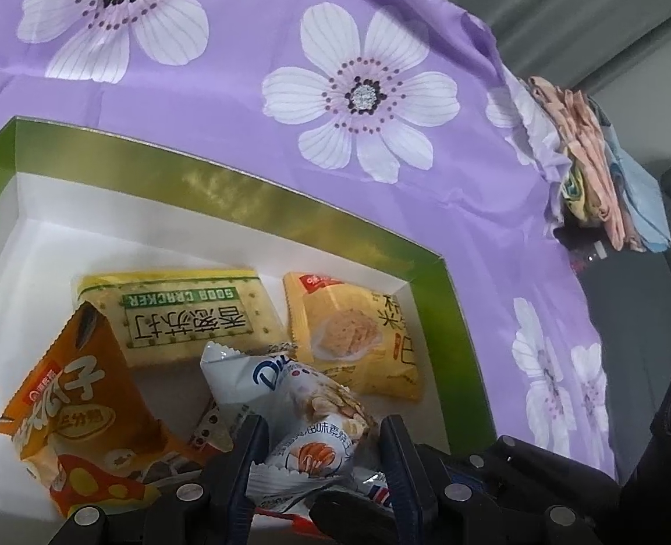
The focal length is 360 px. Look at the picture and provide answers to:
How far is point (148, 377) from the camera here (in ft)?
0.47

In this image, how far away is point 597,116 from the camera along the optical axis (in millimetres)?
583

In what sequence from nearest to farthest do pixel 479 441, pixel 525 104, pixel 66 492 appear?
pixel 66 492 → pixel 479 441 → pixel 525 104

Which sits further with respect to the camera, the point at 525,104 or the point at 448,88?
the point at 525,104

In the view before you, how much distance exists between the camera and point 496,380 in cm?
32.0

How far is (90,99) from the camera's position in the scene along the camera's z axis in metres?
0.22

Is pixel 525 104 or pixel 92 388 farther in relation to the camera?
pixel 525 104

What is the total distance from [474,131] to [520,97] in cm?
10.6

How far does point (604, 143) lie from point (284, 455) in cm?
78.9

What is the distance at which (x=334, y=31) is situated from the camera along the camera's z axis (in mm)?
325

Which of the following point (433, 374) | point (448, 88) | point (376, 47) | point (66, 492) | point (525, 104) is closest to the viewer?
point (66, 492)

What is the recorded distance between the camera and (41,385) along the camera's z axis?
0.09m

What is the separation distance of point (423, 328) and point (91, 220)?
215 millimetres

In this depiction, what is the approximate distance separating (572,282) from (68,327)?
31.47 inches

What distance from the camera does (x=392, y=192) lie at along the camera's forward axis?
0.37 metres

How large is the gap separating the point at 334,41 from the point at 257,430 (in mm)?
383

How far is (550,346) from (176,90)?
608 mm

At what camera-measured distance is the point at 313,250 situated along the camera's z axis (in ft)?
0.71

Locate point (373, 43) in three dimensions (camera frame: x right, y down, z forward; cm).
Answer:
(4.4, -26.6, 35.0)

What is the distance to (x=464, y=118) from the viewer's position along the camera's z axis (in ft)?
1.40

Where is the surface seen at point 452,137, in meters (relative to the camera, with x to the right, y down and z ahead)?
(0.153, -0.184, 0.436)

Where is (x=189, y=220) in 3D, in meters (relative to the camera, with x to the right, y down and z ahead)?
(-0.076, -0.030, 0.177)

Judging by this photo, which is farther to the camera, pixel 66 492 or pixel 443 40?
pixel 443 40
